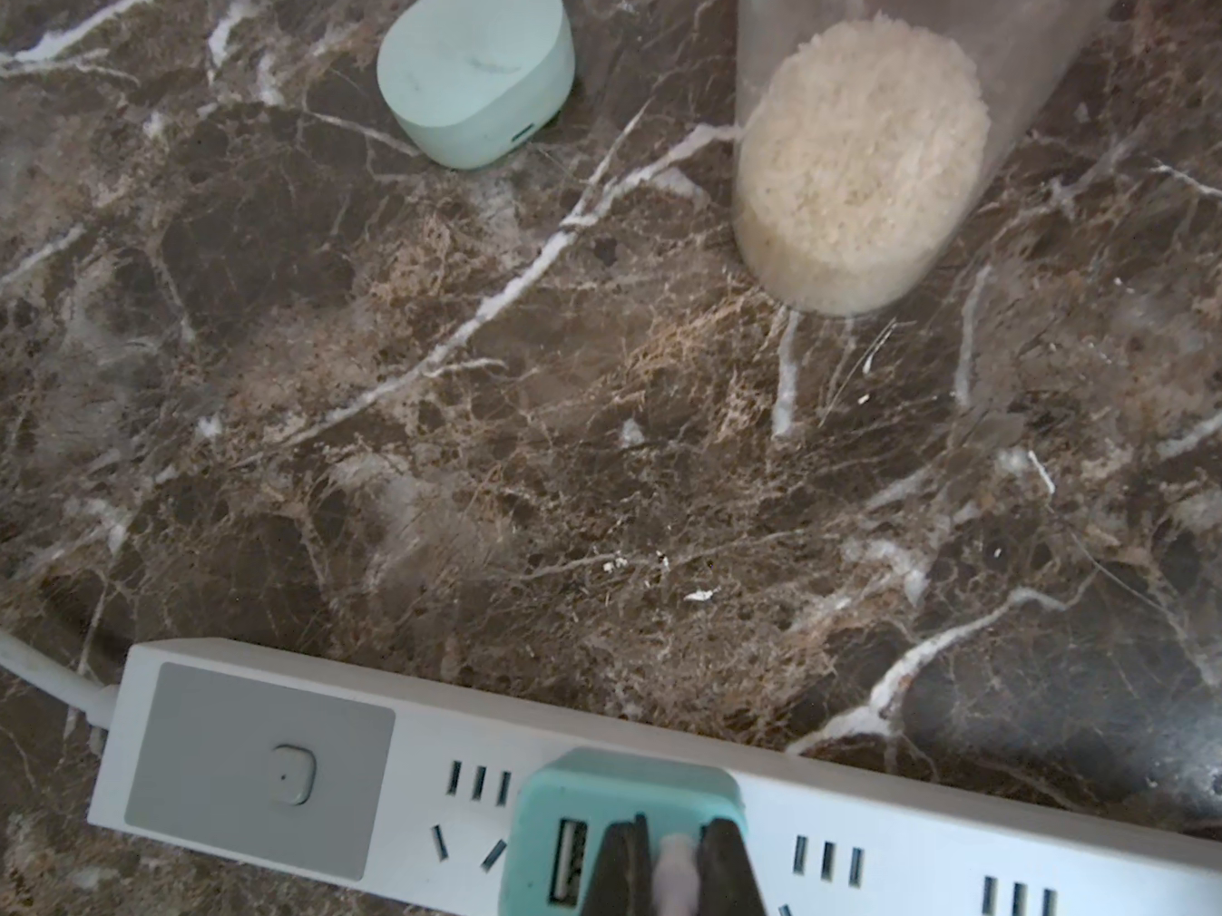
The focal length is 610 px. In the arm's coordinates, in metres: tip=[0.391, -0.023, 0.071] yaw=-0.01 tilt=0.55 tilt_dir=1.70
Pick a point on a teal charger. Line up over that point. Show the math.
Teal charger: at (623, 786)
Where the gripper would land: (668, 850)
Gap right in the picture ≈ -0.009 m
Gap up in the picture ≈ 0.005 m
Picture right, in the arm's axes = (cos(yaw), sin(yaw)) = (cos(-0.01), sin(-0.01)) = (1.000, -0.010)
Picture up, in the arm's axes = (-sin(yaw), cos(yaw)) = (0.010, 1.000)
Move = gap right × picture right + gap up × picture up = -0.009 × (1.000, -0.010) + 0.005 × (0.010, 1.000) = (-0.009, 0.005) m
New position = tip + move = (0.391, -0.023) + (-0.009, 0.005) = (0.382, -0.018) m
Length of the move = √((-0.009)² + 0.005²) = 0.010 m
Lined up to begin with (within 0.02 m)? 0.010 < 0.02, so yes
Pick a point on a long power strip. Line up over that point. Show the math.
Long power strip: at (917, 840)
Where the gripper would land: (668, 850)
Gap right in the picture ≈ 0.053 m
Gap up in the picture ≈ -0.017 m
Picture right, in the arm's axes = (cos(yaw), sin(yaw)) = (cos(-0.01), sin(-0.01)) = (1.000, -0.010)
Picture up, in the arm's axes = (-sin(yaw), cos(yaw)) = (0.010, 1.000)
Move = gap right × picture right + gap up × picture up = 0.053 × (1.000, -0.010) + (-0.017) × (0.010, 1.000) = (0.053, -0.018) m
New position = tip + move = (0.391, -0.023) + (0.053, -0.018) = (0.444, -0.041) m
Length of the move = √(0.053² + (-0.018)²) = 0.056 m
Lined up to begin with (within 0.02 m)? 0.056 ≥ 0.02, so no
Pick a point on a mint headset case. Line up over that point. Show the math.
Mint headset case: at (474, 66)
Where the gripper would land: (668, 850)
Gap right in the picture ≈ -0.060 m
Gap up in the picture ≈ 0.174 m
Picture right, in the arm's axes = (cos(yaw), sin(yaw)) = (cos(-0.01), sin(-0.01)) = (1.000, -0.010)
Picture up, in the arm's axes = (-sin(yaw), cos(yaw)) = (0.010, 1.000)
Move = gap right × picture right + gap up × picture up = -0.060 × (1.000, -0.010) + 0.174 × (0.010, 1.000) = (-0.058, 0.175) m
New position = tip + move = (0.391, -0.023) + (-0.058, 0.175) = (0.333, 0.152) m
Length of the move = √((-0.058)² + 0.175²) = 0.184 m
Lined up to begin with (within 0.02 m)? 0.184 ≥ 0.02, so no
